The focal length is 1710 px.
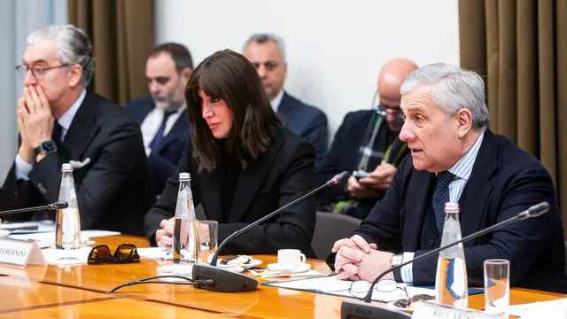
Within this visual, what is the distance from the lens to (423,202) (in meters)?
5.46

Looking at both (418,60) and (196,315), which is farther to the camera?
(418,60)

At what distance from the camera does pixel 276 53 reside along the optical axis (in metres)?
9.91

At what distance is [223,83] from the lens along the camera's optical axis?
658cm

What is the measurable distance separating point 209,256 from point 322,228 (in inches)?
62.2

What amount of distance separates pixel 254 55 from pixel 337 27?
0.52 meters

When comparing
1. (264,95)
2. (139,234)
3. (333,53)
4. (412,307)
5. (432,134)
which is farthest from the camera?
(333,53)

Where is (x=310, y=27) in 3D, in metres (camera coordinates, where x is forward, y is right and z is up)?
(10.00, 0.16, 0.77)

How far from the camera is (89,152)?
774 centimetres

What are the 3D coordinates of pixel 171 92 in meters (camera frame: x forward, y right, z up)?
(10.78, -0.70, 0.42)

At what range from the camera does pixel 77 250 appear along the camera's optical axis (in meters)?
5.80

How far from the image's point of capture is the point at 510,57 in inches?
304

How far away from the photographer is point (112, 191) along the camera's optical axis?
7576 millimetres

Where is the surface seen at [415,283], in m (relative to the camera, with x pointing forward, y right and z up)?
(4.74, 0.37, -0.34)

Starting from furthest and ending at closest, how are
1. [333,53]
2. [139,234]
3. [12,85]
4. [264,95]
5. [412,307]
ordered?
[12,85]
[333,53]
[139,234]
[264,95]
[412,307]

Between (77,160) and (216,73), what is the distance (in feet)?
4.63

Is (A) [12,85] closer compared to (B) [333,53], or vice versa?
(B) [333,53]

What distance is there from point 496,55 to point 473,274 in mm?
3280

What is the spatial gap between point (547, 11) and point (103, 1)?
446cm

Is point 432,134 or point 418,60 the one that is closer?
point 432,134

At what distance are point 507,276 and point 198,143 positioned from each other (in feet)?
10.9

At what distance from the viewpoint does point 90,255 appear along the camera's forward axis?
5.52 metres

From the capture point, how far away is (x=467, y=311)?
134 inches
